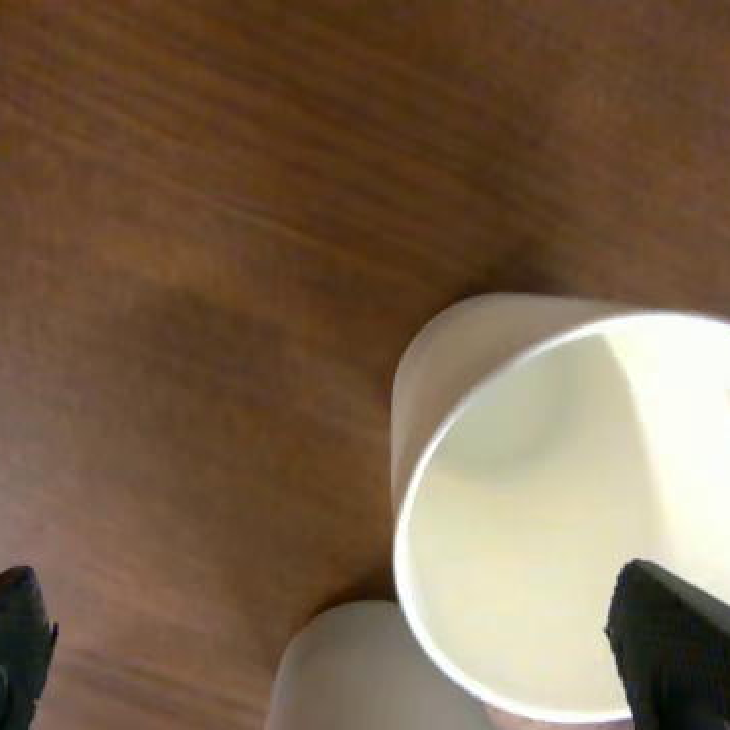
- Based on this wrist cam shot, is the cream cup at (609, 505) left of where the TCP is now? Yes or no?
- no
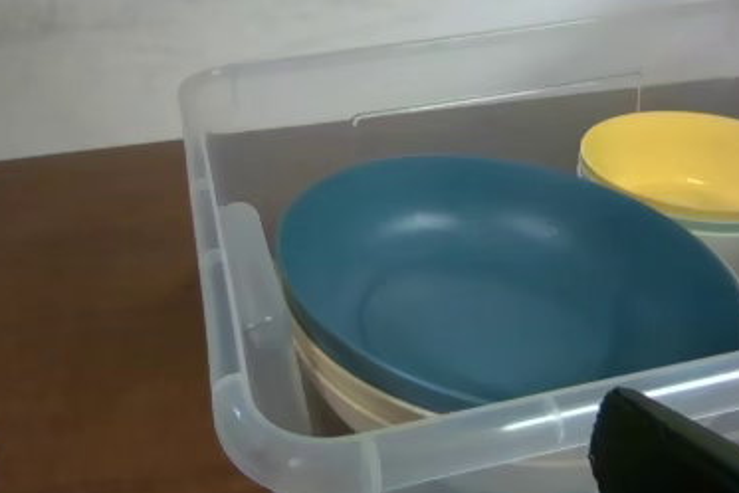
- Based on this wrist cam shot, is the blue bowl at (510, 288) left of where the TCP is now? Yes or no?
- no
